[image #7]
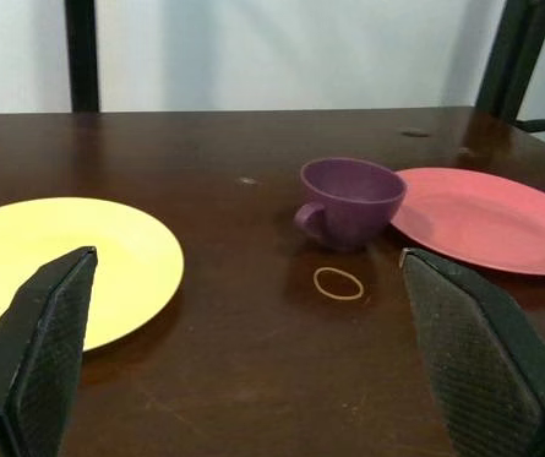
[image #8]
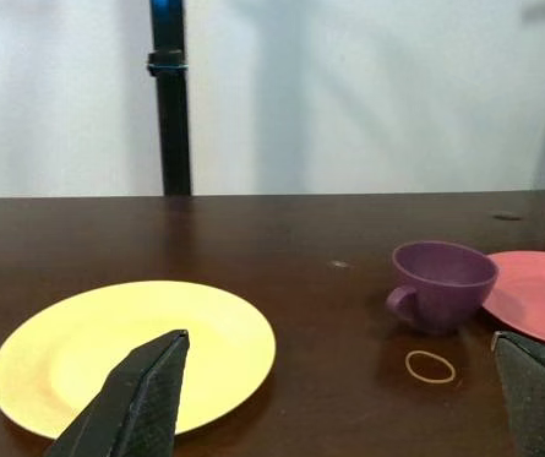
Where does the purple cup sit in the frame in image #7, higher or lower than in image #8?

Higher.

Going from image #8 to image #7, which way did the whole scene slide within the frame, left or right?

Left.

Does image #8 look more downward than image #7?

No.

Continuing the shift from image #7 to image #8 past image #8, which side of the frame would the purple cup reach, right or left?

Right.

